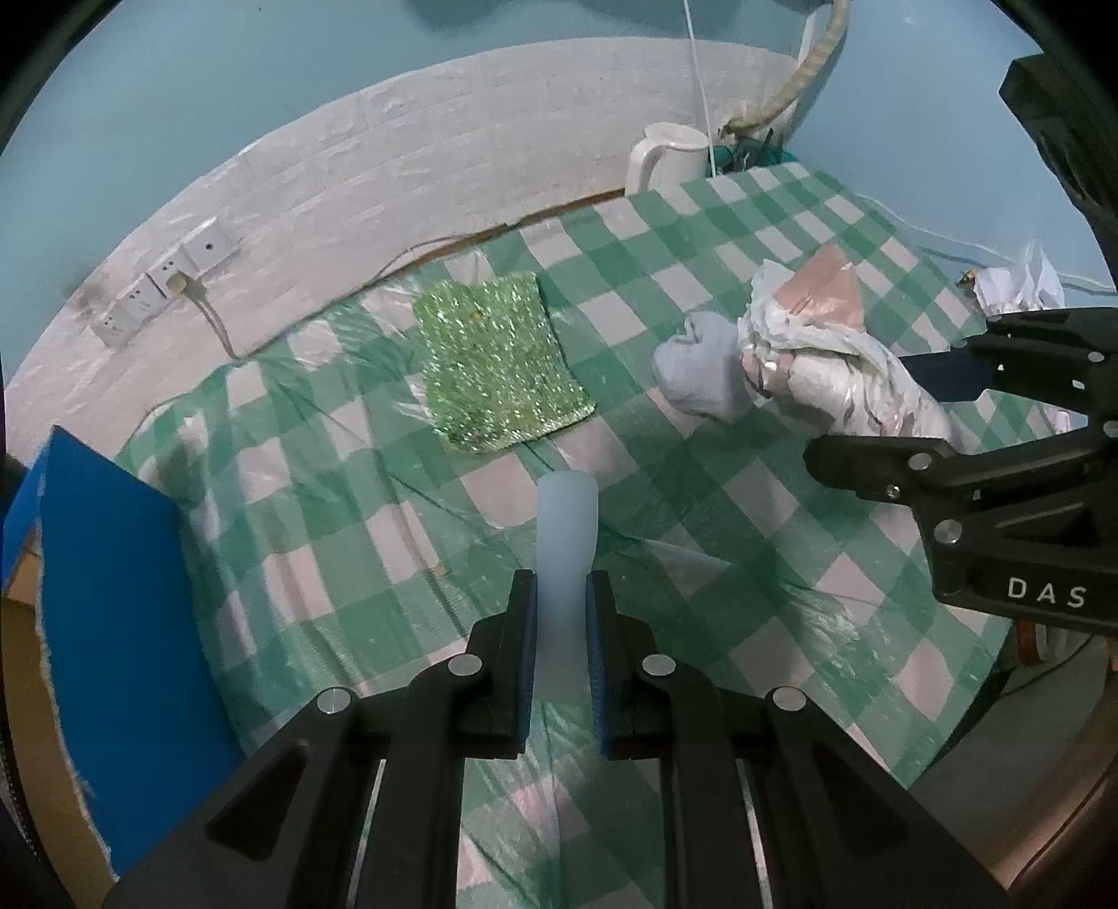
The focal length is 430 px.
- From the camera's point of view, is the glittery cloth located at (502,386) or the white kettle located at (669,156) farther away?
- The white kettle, by depth.
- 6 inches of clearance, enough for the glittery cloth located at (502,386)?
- Yes
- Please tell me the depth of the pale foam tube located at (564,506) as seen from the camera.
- Around 13.1 centimeters.
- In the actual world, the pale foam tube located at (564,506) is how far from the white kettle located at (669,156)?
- Around 73.8 centimeters, point to point.
